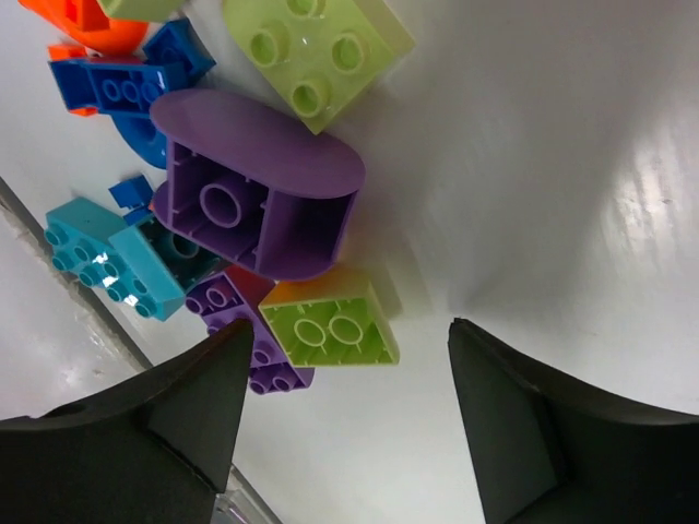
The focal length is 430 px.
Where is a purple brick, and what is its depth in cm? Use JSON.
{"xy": [258, 190], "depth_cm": 11.6}
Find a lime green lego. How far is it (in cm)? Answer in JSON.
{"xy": [321, 51], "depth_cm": 10.5}
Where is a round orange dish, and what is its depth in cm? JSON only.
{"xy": [81, 19], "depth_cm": 13.1}
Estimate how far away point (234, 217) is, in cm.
11.9
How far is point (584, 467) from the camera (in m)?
0.063
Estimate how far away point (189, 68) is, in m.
0.135
